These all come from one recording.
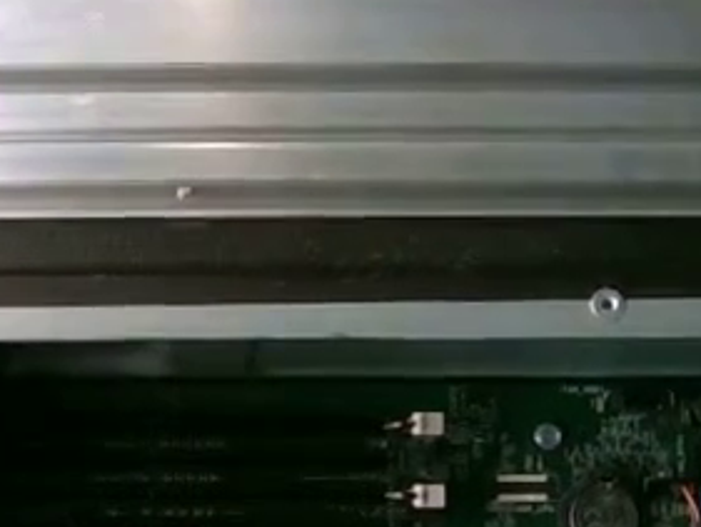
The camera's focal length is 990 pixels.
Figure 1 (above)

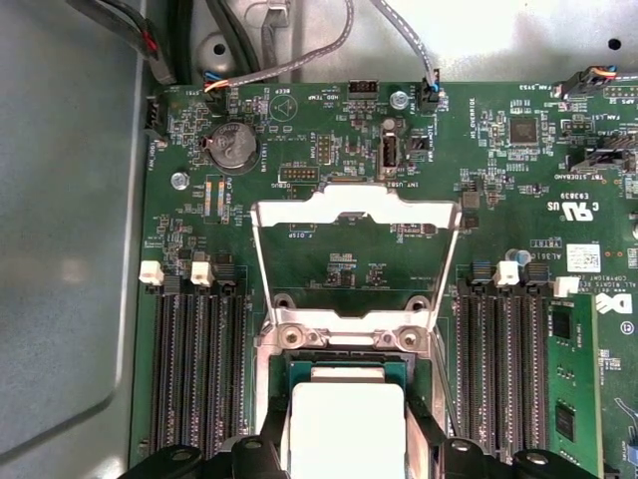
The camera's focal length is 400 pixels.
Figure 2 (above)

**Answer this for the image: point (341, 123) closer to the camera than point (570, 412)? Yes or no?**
no

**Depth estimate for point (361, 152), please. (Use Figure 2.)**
It's roughly 16.9 cm from the lens.

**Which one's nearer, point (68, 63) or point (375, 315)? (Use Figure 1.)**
Point (375, 315), it seems.

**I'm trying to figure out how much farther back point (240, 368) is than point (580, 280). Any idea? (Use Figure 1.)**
Point (240, 368) is farther by 12.2 cm.

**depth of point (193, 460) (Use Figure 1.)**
28.5 cm.

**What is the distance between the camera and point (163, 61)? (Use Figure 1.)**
33.6 cm from the camera.

